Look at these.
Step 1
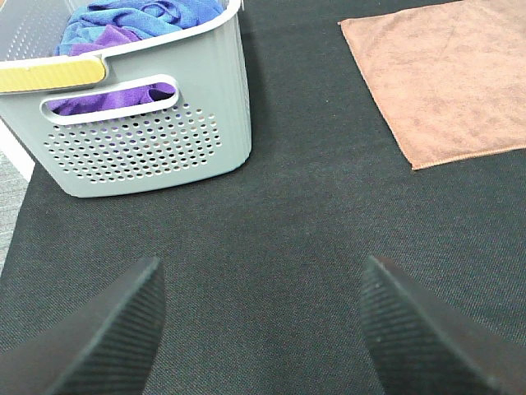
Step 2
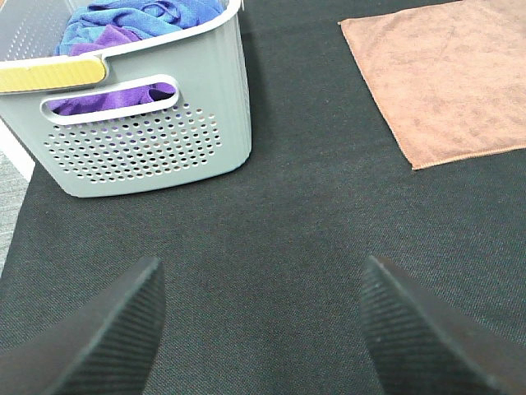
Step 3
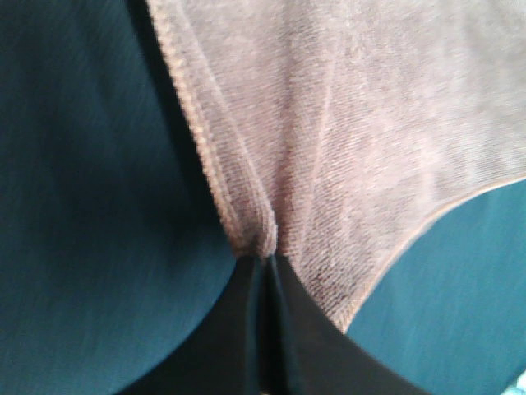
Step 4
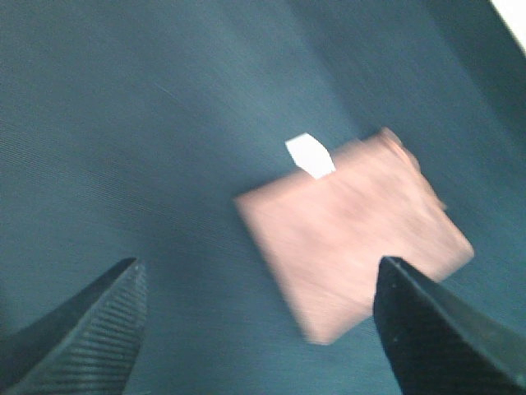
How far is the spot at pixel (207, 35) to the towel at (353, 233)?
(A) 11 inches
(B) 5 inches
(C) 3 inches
(A)
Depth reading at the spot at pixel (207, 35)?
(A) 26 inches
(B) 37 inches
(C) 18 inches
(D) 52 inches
(C)
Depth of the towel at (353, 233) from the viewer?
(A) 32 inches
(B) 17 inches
(B)
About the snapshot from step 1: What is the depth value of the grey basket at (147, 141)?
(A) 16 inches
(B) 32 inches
(A)
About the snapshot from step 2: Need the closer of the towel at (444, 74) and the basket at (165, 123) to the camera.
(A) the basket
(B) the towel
(A)
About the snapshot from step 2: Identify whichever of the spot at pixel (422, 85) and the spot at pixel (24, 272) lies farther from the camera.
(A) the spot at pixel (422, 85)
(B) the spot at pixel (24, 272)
(A)
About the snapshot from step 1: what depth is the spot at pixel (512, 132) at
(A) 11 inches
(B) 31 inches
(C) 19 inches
(C)
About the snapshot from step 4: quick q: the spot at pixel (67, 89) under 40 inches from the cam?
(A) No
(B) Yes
(B)
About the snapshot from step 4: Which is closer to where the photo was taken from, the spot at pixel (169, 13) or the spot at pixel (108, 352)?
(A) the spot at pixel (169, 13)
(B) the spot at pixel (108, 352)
(B)
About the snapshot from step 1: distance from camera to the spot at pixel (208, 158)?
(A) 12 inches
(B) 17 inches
(B)
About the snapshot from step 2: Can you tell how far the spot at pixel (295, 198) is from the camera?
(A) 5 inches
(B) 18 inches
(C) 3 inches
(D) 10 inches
(B)
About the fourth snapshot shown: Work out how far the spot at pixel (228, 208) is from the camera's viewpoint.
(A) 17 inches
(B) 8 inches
(A)
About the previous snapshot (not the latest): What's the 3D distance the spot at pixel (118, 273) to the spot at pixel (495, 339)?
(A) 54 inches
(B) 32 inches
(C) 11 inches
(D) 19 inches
(C)
